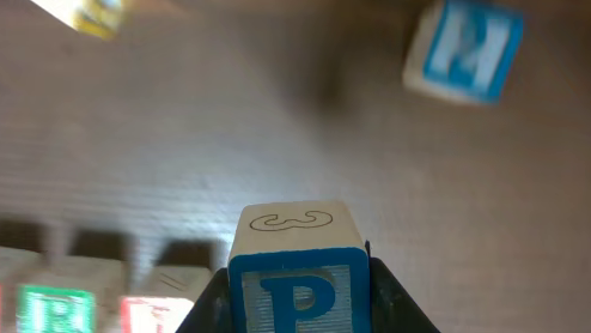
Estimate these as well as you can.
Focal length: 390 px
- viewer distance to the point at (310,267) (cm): 8
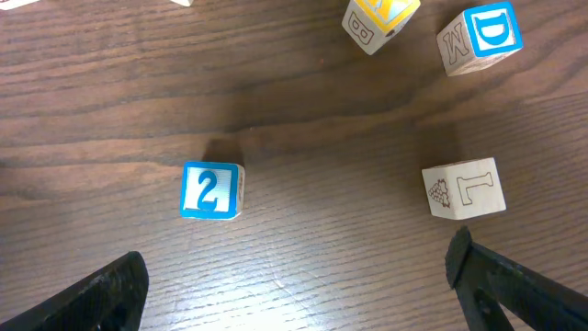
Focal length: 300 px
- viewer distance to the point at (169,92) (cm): 19
